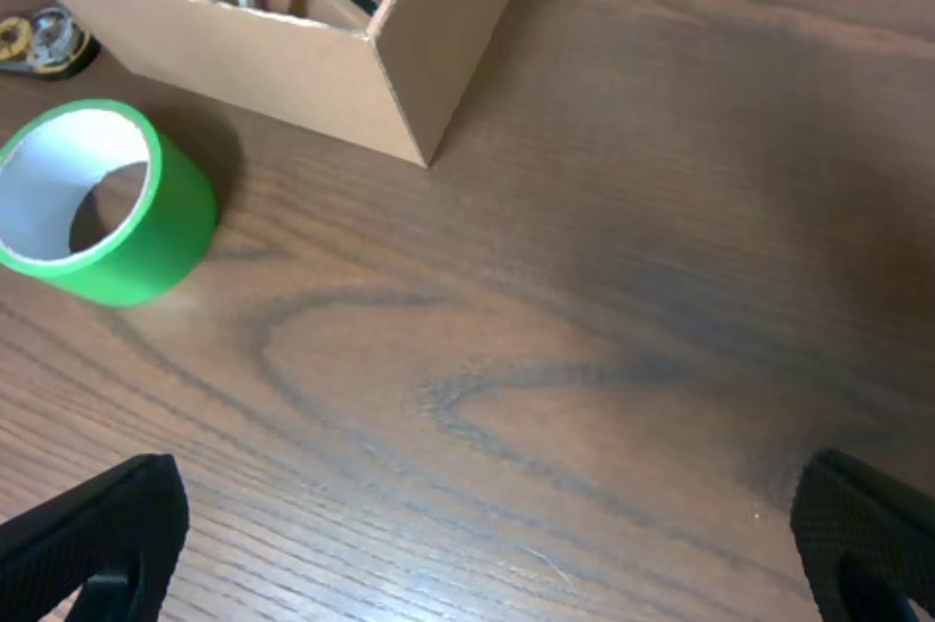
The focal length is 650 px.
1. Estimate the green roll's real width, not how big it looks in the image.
9.8 cm
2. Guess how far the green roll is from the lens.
31.6 cm
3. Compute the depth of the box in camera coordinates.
26.1 cm
